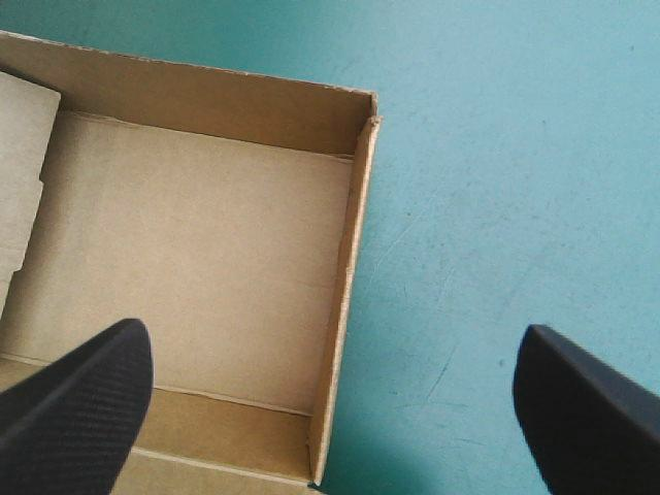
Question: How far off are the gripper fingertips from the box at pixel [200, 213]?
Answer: 254 mm

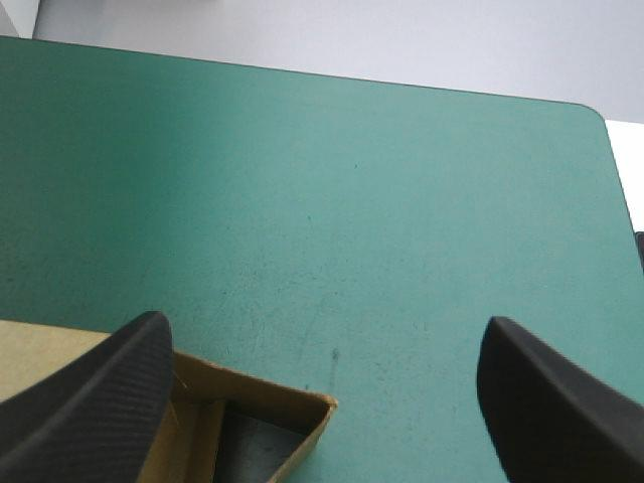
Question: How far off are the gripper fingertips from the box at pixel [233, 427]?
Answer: 332 mm

